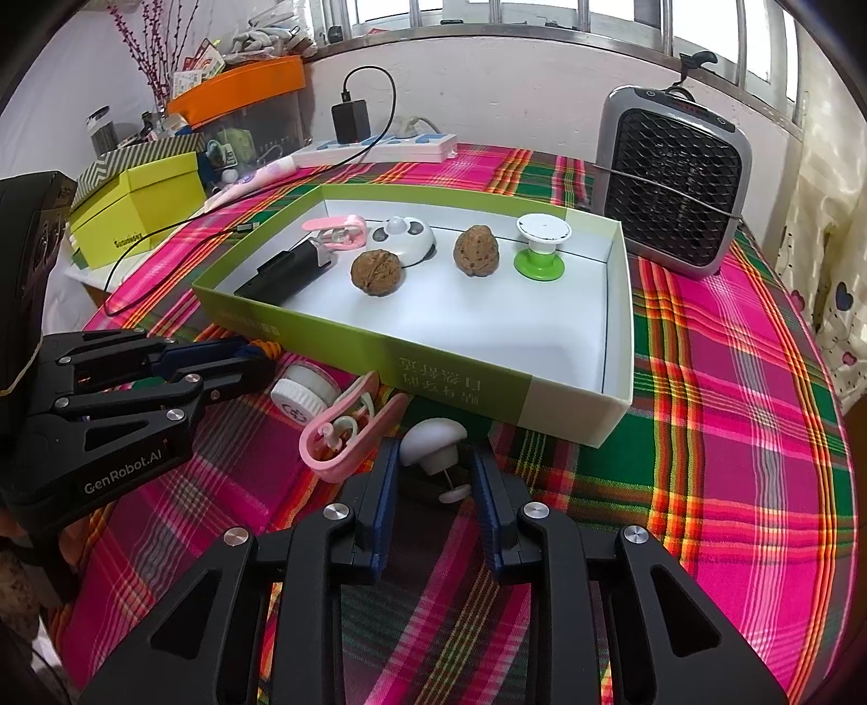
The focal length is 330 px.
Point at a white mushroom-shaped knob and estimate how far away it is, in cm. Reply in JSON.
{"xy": [428, 444], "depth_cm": 11.0}
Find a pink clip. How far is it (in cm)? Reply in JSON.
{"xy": [341, 231], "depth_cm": 21.7}
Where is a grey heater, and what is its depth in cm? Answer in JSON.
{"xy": [654, 135], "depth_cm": 13.9}
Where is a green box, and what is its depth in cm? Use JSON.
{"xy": [543, 402], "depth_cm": 11.4}
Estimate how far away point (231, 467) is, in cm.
12.8
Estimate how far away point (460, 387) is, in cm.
12.7
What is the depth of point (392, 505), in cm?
9.0
